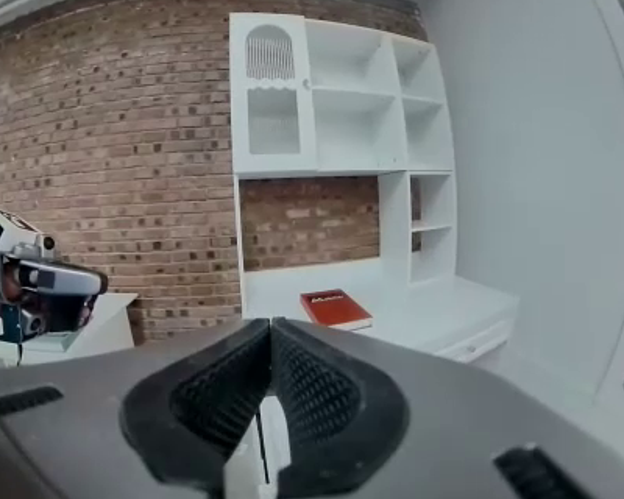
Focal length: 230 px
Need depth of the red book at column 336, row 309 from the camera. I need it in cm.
81.5
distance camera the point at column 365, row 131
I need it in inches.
43.3
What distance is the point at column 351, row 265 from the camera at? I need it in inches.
47.4
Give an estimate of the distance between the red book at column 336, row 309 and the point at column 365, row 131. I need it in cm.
85.9
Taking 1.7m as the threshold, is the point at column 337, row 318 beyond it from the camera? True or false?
false
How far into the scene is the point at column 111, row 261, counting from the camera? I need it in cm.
92.4
